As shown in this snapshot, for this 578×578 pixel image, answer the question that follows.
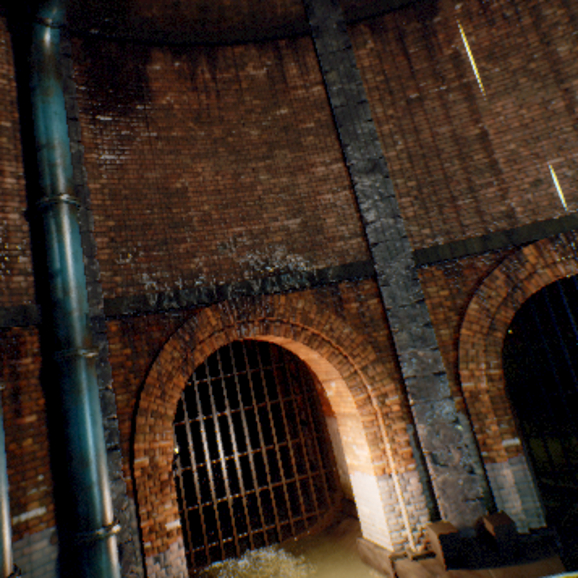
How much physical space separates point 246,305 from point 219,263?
34.0 inches

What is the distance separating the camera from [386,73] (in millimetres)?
9933

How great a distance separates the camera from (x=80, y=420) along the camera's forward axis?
6.59 m

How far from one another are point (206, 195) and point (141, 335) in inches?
108

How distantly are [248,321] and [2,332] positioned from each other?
392cm

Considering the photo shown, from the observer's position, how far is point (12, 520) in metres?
6.29

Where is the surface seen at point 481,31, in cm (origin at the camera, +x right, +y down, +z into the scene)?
(353, -481, 957)

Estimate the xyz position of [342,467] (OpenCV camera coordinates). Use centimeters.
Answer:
(101, 361, 1179)

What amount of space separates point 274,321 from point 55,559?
4.58m

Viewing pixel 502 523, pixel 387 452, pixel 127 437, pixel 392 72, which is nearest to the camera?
pixel 127 437

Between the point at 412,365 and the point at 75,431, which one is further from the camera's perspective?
the point at 412,365

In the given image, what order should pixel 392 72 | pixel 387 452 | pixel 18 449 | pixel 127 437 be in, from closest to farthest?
pixel 18 449 → pixel 127 437 → pixel 387 452 → pixel 392 72

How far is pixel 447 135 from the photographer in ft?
31.8

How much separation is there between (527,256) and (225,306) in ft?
16.6

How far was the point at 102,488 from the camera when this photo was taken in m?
6.64

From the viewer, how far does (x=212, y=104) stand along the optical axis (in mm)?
9392

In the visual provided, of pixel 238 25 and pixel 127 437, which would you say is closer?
pixel 127 437

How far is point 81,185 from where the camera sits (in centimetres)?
758

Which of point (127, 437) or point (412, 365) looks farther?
point (412, 365)

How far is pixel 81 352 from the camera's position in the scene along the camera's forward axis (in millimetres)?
6646

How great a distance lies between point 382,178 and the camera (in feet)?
31.4

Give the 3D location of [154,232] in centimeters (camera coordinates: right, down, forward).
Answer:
(-228, -97, 845)

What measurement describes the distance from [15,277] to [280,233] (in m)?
4.56
